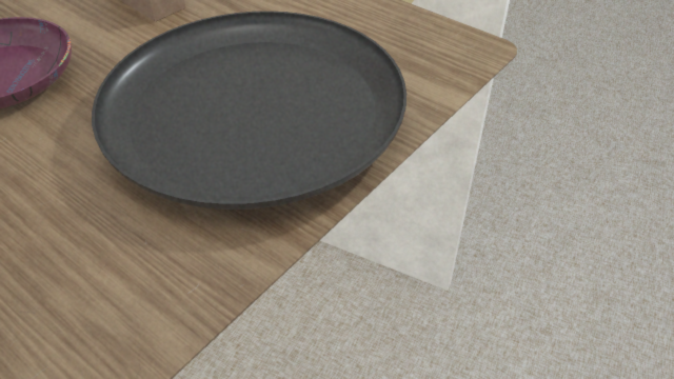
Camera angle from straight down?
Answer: 44°.
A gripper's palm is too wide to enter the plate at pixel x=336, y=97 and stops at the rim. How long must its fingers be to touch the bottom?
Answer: 1.4 centimetres.
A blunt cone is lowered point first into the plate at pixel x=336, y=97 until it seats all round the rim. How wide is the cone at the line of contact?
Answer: 18.2 centimetres.
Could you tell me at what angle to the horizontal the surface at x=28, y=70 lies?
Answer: 0°.
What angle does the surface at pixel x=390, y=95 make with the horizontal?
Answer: 30°.
